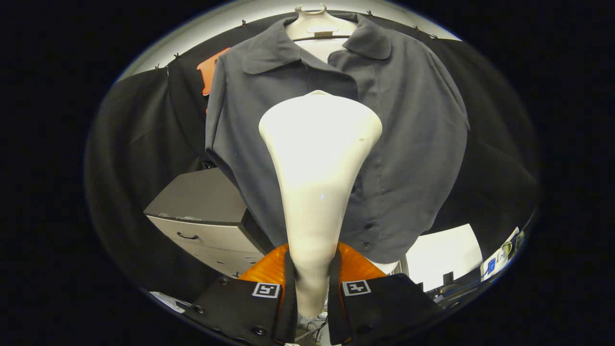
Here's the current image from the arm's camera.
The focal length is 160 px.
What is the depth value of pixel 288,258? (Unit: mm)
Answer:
105
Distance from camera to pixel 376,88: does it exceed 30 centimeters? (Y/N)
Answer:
N
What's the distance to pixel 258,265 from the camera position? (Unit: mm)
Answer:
91
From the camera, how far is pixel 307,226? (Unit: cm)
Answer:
10.3
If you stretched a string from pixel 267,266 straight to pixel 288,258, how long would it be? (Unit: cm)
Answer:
1.8
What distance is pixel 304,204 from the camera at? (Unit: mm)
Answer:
103
